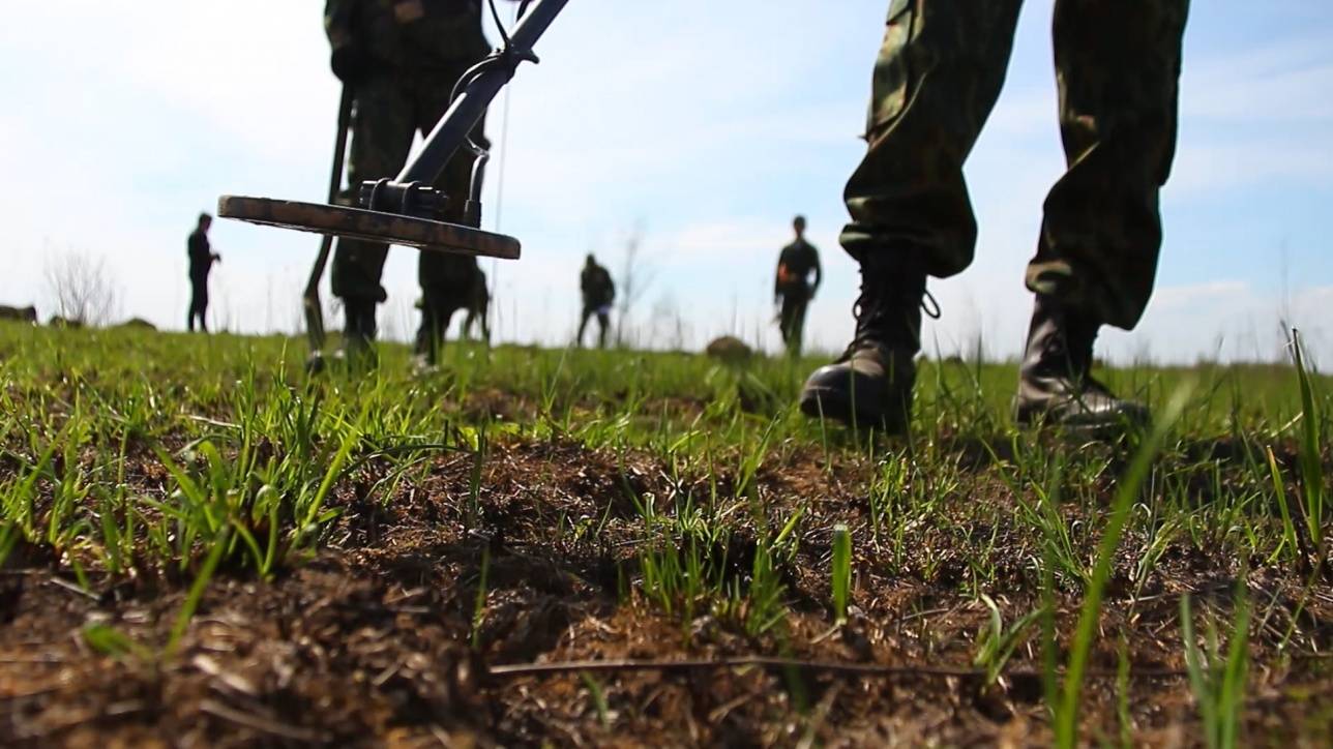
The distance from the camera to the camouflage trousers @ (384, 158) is 4.90 m.
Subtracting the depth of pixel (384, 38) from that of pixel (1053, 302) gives -1.18 m.
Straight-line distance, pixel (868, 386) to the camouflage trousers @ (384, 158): 2.19 m.
